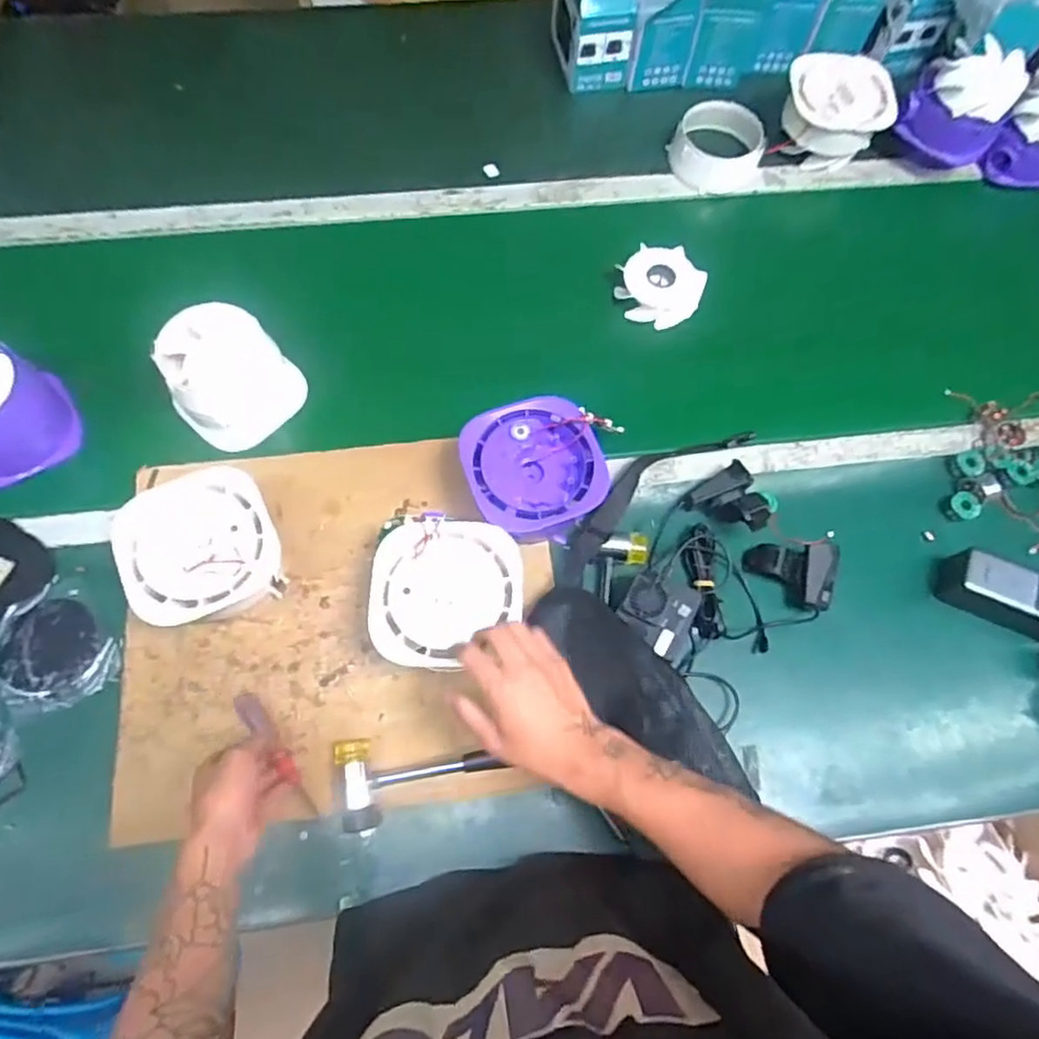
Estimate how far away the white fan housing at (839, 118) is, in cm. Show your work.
Endpoints: (781, 111), (897, 111)
Actual span ≈ 16.6 cm
Apparent span = 897 - 781 = 116 px
Focal length ≈ 650 px
Depth = focal length * actual span / apparent span = 650 * 16.6 / 116 = 93.0 cm
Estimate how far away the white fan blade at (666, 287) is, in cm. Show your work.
Endpoints: (614, 287), (705, 287)
Actual span ≈ 12.1 cm
Apparent span = 705 - 614 = 91 px
Depth = focal length * actual span / apparent span = 650 * 12.1 / 91 = 86.4 cm
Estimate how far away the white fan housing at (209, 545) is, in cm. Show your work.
Endpoints: (118, 577), (273, 522)
Actual span ≈ 16.5 cm
Apparent span = sqrt((273 - 118)^2 + (577 - 522)^2) = 164 px
Depth = focal length * actual span / apparent span = 650 * 16.5 / 164 = 65.4 cm
